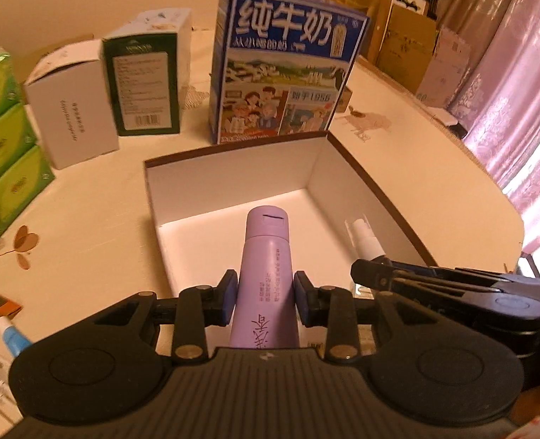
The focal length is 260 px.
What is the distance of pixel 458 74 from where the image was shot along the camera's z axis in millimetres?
892

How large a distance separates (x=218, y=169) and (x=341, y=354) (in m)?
0.279

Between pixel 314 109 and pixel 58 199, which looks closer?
pixel 58 199

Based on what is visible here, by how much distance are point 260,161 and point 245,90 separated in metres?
0.138

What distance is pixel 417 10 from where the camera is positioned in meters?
0.847

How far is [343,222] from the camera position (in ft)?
1.214

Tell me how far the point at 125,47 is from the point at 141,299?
40.6 cm

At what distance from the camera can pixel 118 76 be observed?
336 millimetres

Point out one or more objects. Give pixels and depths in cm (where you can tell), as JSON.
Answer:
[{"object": "orange knife", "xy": [1, 306]}, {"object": "blue tube", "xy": [10, 337]}, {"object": "green-labelled box", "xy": [146, 89], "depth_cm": 37.2}, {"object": "open brown box", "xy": [235, 185], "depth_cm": 34.7}, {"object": "white box", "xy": [70, 118], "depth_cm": 30.8}, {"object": "purple tube", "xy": [265, 270], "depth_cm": 14.0}]

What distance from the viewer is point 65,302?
246 mm

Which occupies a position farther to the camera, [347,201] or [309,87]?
[309,87]

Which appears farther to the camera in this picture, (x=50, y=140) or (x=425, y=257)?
(x=50, y=140)

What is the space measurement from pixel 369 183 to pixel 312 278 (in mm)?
141

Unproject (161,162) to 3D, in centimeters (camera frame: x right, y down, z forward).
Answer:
(-11.6, -6.0, 26.0)

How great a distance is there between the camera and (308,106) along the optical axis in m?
0.436

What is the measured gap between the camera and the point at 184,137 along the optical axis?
1.500 ft

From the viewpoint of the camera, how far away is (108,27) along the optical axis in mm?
664

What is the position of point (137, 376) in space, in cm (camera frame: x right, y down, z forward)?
(-3.1, 3.7, 4.8)
